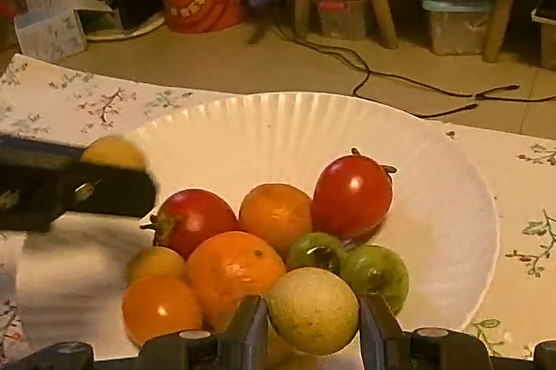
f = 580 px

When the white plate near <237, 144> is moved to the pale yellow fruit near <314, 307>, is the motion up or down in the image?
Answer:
Down.
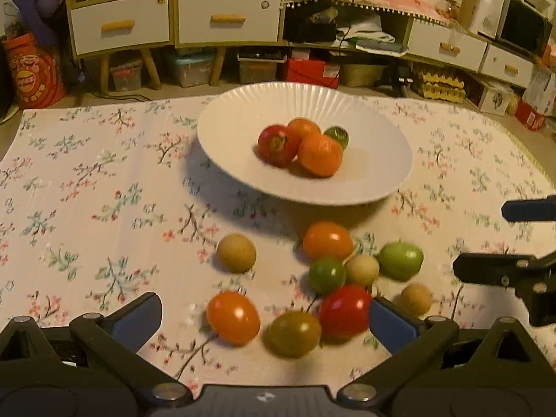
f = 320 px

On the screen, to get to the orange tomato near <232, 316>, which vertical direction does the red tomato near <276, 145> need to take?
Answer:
Down.
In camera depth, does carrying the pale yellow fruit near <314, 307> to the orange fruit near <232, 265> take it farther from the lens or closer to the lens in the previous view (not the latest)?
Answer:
Farther.
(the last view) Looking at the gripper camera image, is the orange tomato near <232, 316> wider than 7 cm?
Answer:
No.
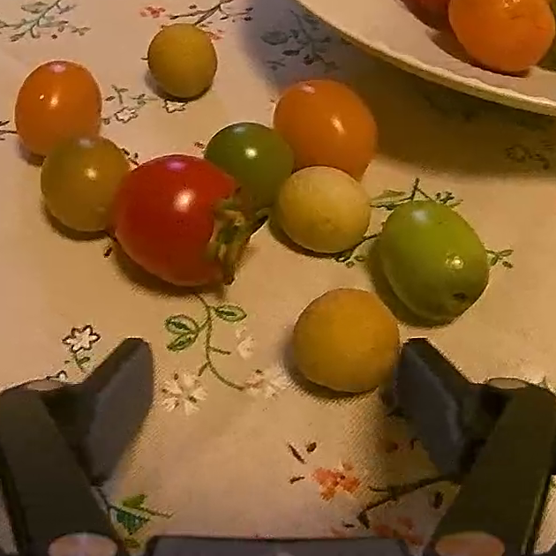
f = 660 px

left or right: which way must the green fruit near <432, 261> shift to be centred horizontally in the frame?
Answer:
Left.
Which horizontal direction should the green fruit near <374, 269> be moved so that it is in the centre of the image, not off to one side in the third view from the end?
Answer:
Left.
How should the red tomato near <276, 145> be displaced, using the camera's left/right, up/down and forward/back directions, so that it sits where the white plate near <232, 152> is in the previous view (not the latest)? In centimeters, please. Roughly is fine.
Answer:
Left 4 cm; down 1 cm; forward 0 cm.
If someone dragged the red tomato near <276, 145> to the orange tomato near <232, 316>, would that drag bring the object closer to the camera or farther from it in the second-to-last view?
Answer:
Closer.
